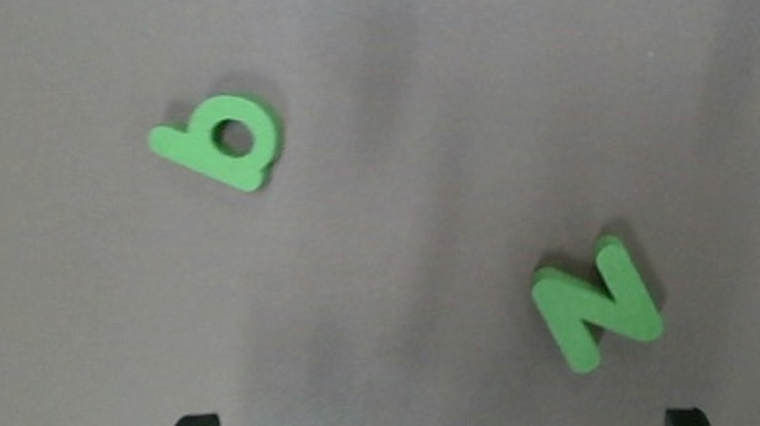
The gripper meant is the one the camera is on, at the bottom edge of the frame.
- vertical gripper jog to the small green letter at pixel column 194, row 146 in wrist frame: Up: 5.6 cm.
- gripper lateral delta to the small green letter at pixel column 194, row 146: Left: 7.0 cm.
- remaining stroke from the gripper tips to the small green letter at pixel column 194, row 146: 4.7 cm.
